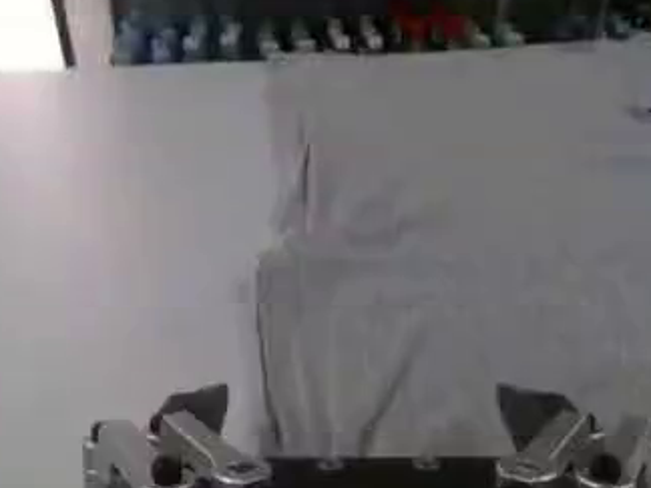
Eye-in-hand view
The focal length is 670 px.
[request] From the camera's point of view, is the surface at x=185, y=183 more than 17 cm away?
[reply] Yes.
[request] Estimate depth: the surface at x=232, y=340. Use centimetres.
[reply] 27.4
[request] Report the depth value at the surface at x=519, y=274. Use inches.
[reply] 12.2
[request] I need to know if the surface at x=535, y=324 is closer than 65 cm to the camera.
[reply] Yes.
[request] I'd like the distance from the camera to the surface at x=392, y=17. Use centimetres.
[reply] 139.1
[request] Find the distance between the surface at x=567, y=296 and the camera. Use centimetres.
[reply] 29.6
